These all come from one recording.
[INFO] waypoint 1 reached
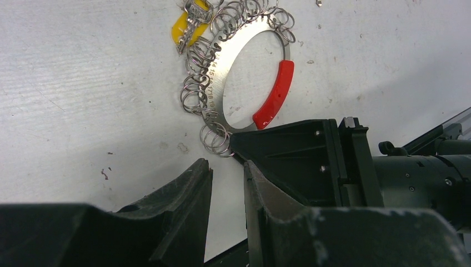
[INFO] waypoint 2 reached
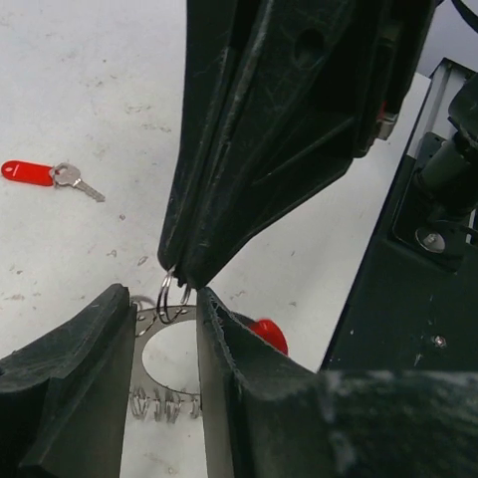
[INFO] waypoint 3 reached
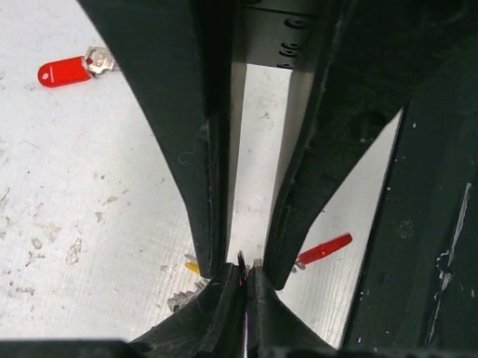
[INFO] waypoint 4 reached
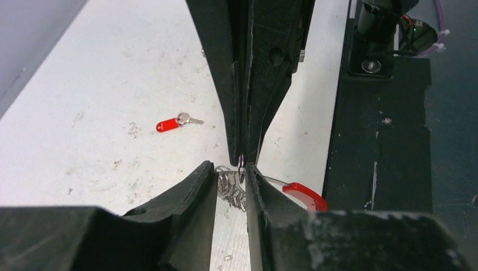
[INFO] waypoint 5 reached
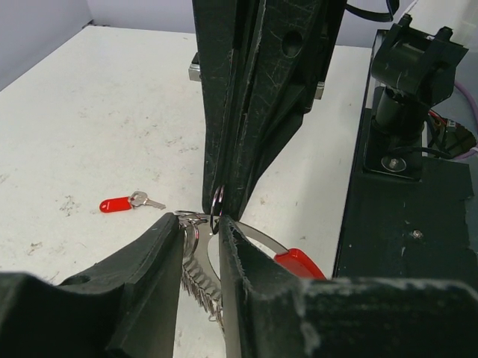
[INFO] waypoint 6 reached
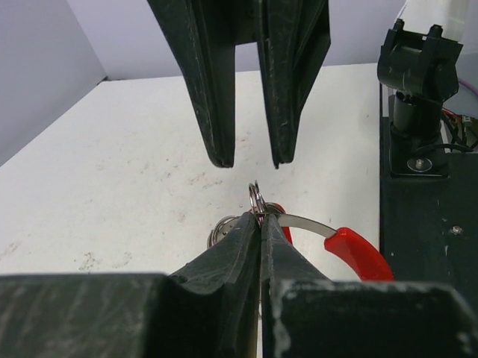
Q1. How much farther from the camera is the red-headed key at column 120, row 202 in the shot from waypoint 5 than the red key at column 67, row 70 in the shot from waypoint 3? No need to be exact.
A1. 101 millimetres

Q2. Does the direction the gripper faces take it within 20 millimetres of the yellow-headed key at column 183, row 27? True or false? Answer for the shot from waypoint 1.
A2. False

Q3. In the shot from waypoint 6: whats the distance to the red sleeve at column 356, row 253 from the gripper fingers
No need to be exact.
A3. 52 millimetres

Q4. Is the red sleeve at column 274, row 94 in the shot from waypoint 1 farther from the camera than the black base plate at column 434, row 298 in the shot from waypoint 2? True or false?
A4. False

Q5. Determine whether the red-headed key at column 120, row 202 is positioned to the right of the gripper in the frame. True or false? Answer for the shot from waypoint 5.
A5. False

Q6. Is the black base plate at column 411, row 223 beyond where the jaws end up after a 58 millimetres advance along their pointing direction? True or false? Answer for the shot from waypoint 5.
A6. True

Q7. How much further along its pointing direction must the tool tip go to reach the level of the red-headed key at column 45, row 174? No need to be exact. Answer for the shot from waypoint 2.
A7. 196 millimetres

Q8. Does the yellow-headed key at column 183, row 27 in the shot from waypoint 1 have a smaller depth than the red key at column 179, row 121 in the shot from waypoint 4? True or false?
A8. True

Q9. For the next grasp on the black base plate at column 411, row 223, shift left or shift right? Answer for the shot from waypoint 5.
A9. Right

